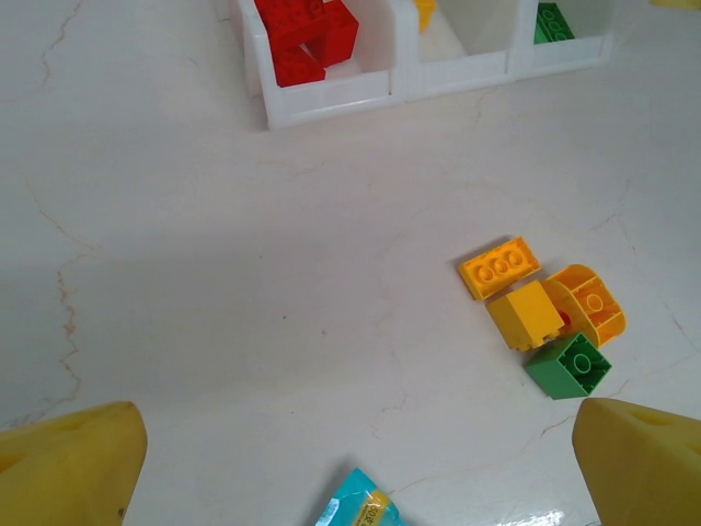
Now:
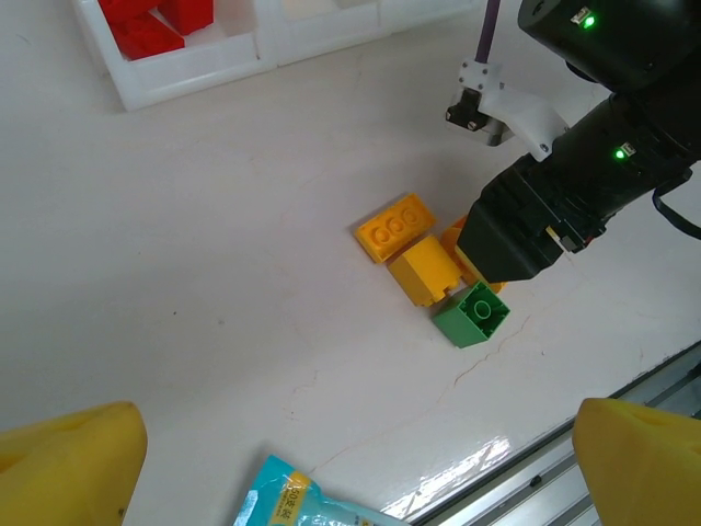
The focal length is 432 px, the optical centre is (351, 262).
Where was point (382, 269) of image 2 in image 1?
[481, 306]
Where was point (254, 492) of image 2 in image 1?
[336, 501]
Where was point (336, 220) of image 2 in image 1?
[442, 253]
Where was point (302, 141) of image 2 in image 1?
[418, 174]
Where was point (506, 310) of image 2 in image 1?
[608, 366]
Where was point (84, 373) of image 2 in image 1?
[202, 357]
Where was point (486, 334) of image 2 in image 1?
[586, 389]
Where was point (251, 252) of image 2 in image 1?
[359, 271]
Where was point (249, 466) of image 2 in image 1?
[332, 474]
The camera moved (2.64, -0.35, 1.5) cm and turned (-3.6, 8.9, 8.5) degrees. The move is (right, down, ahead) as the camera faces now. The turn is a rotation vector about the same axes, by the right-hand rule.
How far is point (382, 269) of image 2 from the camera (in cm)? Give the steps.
Match in image 1: (481, 306)
Lens distortion: small
With the camera's turn undone = (481, 306) rotated by (3.6, -8.9, -8.5) degrees = (413, 264)
Parallax in x = 413 - 382 = 31 px
Pixels from centre = 413 - 351 = 62 px
Depth = (focal length * move right - pixels from centre * move ahead) / parallax = (432 * 2.64 - 62 * 1.5) / 31 = (1140.48 - 93) / 31 = 1047.48 / 31 = 33.8 cm
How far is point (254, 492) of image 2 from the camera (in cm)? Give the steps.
Match in image 1: (336, 501)
Lens distortion: small
With the camera's turn undone = (336, 501) rotated by (3.6, -8.9, -8.5) degrees = (303, 474)
Parallax in x = 303 - 254 = 49 px
Pixels from centre = 303 - 351 = -48 px
Depth = (focal length * move right - pixels from centre * move ahead) / parallax = (432 * 2.64 - (-48) * 1.5) / 49 = (1140.48 - (-72)) / 49 = 1212.48 / 49 = 24.7 cm
